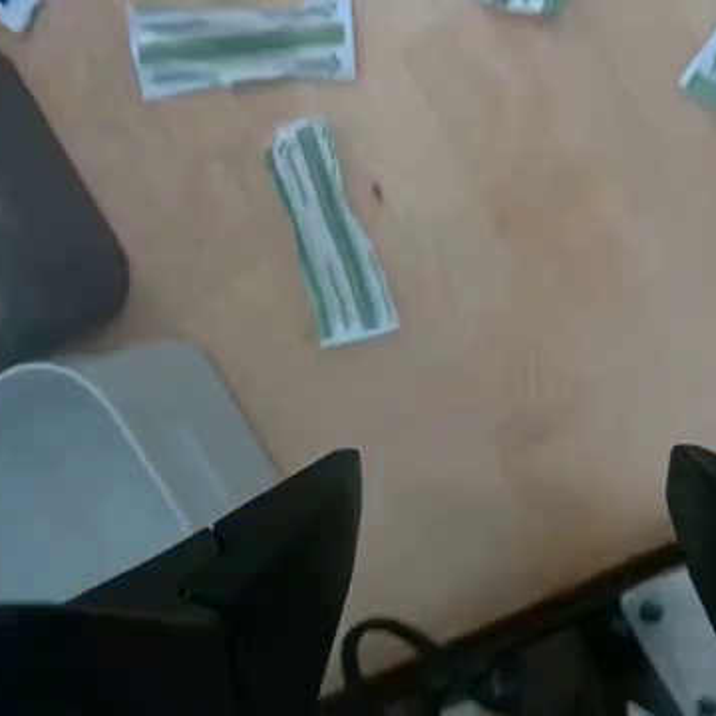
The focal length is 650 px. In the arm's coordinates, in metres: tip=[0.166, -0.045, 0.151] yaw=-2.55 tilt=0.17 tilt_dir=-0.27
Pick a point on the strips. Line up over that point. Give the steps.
Strips: pixel (333, 253)
Spot straight below the gripper: (518, 321)
Offset right in the image ≈ -0.075 m
Offset up in the image ≈ 0.027 m
Image right, in the arm's axes = (cos(yaw), sin(yaw)) = (cos(-2.55), sin(-2.55)) = (-0.830, -0.558)
Image up, in the arm's axes = (-sin(yaw), cos(yaw)) = (0.558, -0.830)
Move = offset right × image right + offset up × image up = -0.075 × (-0.830, -0.558) + 0.027 × (0.558, -0.830) = (0.077, 0.019) m
New position = tip + move = (0.166, -0.045) + (0.077, 0.019) = (0.243, -0.026) m
Distance to move = √(0.077² + 0.019²) = 0.079 m
Already lined up (within 0.02 m)? 0.079 ≥ 0.02, so no
